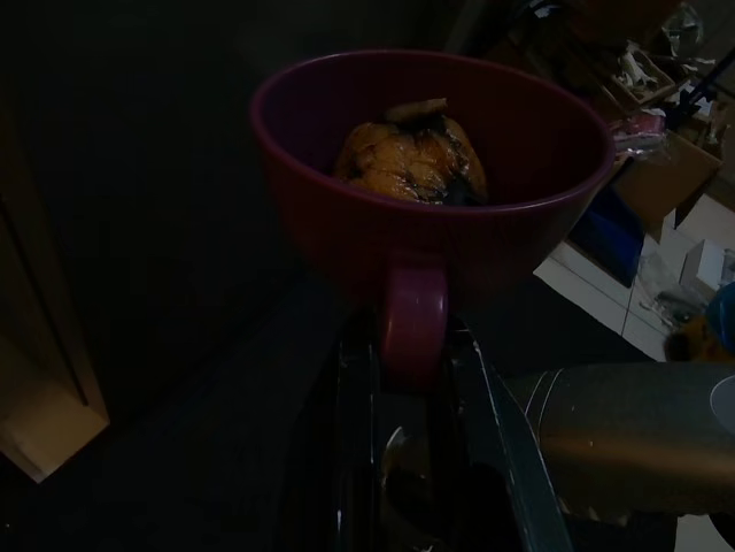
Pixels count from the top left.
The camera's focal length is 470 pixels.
Which one is more in the foreground, point <642, 67> or point <23, 61>?
[a] point <642, 67>
[b] point <23, 61>
b

camera distance: point <69, 33> less than point <443, 167>?
[a] No
[b] Yes
a

Compared with point <23, 459>, is point <471, 193> farther from the camera?
[a] Yes
[b] No
b

Compute the depth of point <608, 405> in camera coordinates.
[a] 0.249m
[b] 0.660m
[c] 0.153m
[d] 0.405m
a

